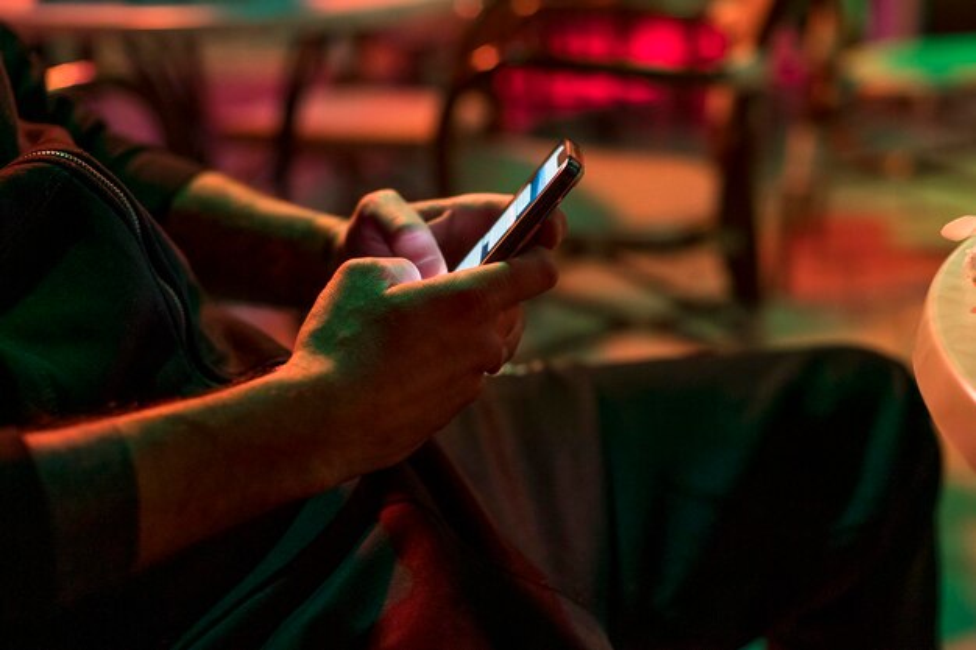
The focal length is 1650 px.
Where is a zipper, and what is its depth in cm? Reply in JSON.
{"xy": [142, 242], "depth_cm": 93.4}
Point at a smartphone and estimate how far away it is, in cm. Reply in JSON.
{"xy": [529, 206], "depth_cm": 95.3}
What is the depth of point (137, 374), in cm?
93.7
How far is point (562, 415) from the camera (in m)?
1.087
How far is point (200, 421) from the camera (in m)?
0.842
